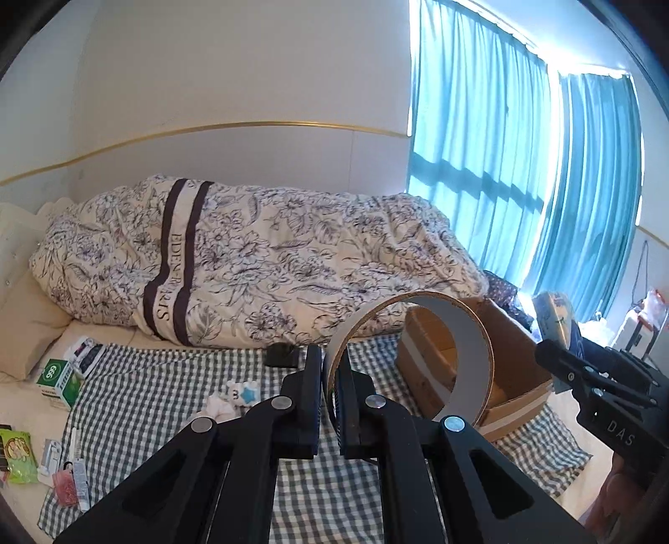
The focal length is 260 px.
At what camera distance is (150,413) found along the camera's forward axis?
0.378 meters

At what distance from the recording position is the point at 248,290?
65.2 centimetres

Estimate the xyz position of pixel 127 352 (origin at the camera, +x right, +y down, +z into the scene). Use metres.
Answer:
(-0.493, 0.162, 0.493)

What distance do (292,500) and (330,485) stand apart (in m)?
0.064

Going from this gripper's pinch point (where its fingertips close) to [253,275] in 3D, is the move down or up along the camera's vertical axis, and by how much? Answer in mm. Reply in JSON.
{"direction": "up", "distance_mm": 67}

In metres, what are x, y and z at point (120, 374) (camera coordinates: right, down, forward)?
(-0.462, 0.196, 0.423)

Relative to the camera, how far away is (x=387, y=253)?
0.765m

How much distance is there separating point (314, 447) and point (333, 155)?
4.343ft

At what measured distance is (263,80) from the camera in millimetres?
936

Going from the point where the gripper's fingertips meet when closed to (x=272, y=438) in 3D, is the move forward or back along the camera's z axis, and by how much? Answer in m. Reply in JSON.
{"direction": "back", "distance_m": 0.066}

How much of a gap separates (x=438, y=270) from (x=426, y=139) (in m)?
1.040

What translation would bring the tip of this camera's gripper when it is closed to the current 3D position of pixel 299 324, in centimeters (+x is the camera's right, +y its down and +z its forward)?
(-5.7, 5.1, 45.5)

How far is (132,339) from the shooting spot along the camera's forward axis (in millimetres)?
558

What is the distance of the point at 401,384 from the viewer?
49.8cm

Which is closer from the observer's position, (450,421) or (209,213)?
(450,421)

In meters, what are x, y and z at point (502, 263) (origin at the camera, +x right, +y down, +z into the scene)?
(1.552, -0.207, 1.862)

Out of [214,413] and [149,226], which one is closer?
[214,413]

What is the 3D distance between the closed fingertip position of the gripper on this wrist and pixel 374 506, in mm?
327

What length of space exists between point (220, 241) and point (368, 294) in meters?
0.477

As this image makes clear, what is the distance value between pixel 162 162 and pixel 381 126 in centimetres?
115.1

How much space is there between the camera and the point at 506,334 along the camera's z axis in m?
0.453

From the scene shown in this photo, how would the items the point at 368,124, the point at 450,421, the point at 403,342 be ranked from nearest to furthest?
the point at 450,421
the point at 403,342
the point at 368,124

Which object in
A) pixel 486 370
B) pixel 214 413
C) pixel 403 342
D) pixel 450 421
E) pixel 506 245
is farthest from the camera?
pixel 506 245

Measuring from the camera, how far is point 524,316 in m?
1.658

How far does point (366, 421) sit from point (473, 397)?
0.082m

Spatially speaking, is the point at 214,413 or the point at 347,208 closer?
the point at 214,413

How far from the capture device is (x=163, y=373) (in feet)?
1.540
